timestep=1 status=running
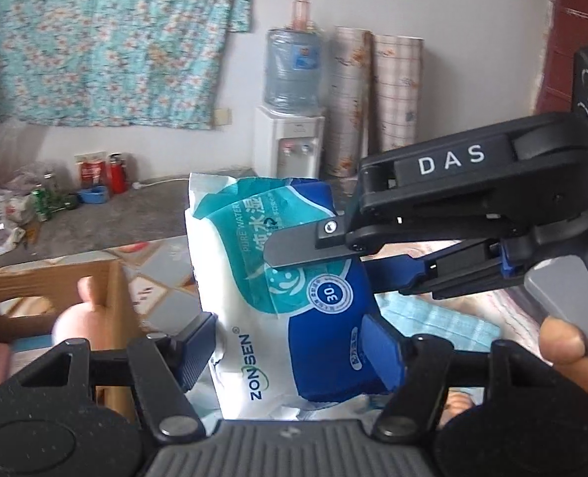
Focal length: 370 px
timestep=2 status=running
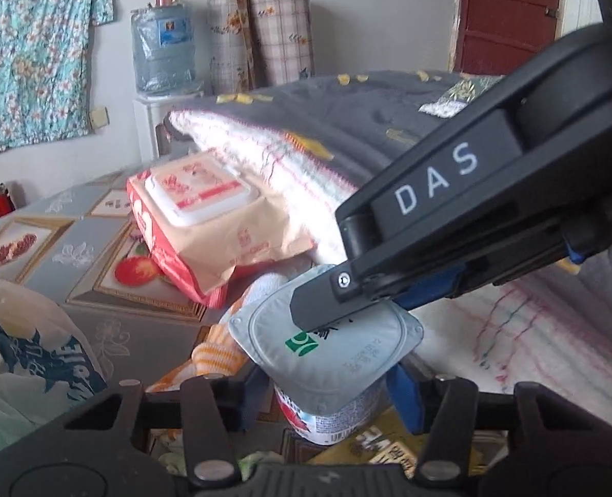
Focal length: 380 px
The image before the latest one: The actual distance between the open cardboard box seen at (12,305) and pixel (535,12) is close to 3151 mm.
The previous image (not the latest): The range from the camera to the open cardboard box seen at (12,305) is 374 mm.
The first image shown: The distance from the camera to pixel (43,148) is 1562 mm.
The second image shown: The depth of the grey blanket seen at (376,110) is 548 mm.
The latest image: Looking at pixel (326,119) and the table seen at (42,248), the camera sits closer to the table seen at (42,248).
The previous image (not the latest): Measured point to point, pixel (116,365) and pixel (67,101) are 1881 mm apart.
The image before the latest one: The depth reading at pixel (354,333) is 140 mm.
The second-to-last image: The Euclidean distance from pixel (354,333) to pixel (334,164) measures 1912 mm.
